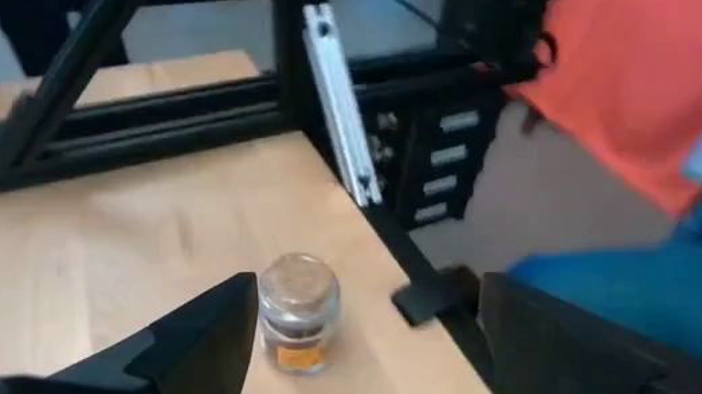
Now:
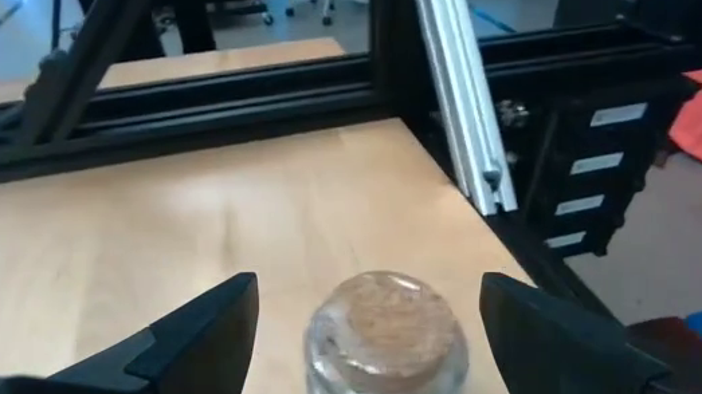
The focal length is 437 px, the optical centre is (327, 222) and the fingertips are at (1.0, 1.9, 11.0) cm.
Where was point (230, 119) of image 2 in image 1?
[172, 139]
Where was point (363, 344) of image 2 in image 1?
[287, 290]
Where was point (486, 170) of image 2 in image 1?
[360, 174]
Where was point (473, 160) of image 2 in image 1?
[350, 166]
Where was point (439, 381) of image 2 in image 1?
[326, 303]
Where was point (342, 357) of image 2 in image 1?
[278, 297]
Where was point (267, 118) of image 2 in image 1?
[201, 136]
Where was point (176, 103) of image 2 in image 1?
[123, 123]
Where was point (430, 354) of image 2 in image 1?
[320, 291]
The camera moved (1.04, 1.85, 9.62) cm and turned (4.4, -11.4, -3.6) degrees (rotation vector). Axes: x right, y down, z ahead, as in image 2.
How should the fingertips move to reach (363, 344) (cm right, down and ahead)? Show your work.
Match in image 1: (287, 290)
Lens distortion: small
With the camera's turn undone = (287, 290) rotated by (-4.4, 11.4, 3.6) degrees = (369, 325)
Disparity in y = 325 - 344 = -19 px
Pixels from centre = 325 - 222 = 103 px
Depth = (focal length * move down - pixels from centre * move ahead) / disparity = (437 * 1.85 - 103 * 9.62) / (-19) = (808.45 - 990.86) / (-19) = -182.41 / (-19) = 9.6 cm
Right of the camera = (x - centre x) * depth / focal length = (363 - 327) * 9.6 / 437 = 0.8 cm
Down from the camera = (y - centre y) * depth / focal length = (344 - 222) * 9.6 / 437 = 2.7 cm
From the fingertips = (right, down, depth) - fingertips = (0.8, 2.7, 9.6) - (1.0, 1.9, 11.0) = (-0.2, 0.8, -1.4) cm
Between the fingers? yes
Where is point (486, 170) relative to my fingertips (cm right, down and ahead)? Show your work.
Match in image 1: (360, 174)
Lens distortion: small
With the camera's turn undone = (360, 174) rotated by (-4.4, 11.4, 3.6) degrees = (452, 212)
Disparity in y = 212 - 170 = 42 px
Pixels from centre = 212 - 222 = -10 px
Depth = (focal length * move down - pixels from centre * move ahead) / disparity = (437 * 1.85 - (-10) * 9.62) / 42 = (808.45 - (-96.2)) / 42 = 904.65 / 42 = 21.5 cm
Right of the camera = (x - centre x) * depth / focal length = (486 - 327) * 21.5 / 437 = 7.8 cm
Down from the camera = (y - centre y) * depth / focal length = (170 - 222) * 21.5 / 437 = -2.6 cm
From the fingertips = (right, down, depth) - fingertips = (7.8, -2.6, 21.5) - (1.0, 1.9, 11.0) = (6.8, -4.5, 10.5) cm
Between the fingers? no
